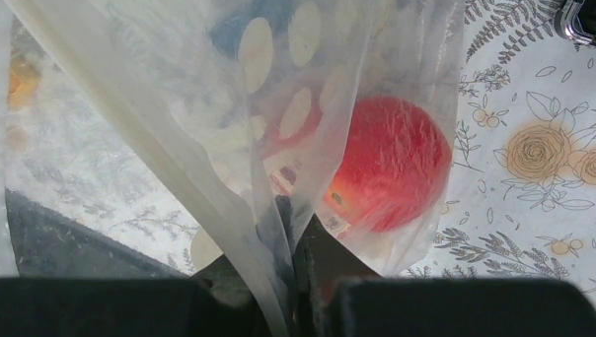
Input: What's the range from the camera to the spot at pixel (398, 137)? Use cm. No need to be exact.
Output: 27 cm, roughly.
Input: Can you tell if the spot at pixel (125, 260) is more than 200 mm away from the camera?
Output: yep
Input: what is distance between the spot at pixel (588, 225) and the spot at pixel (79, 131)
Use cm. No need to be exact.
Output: Approximately 43 cm.
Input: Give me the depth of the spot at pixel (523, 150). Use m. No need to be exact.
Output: Close to 0.30 m.
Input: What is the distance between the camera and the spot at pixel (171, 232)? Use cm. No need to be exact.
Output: 41 cm from the camera.
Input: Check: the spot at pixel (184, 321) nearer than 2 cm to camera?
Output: nope
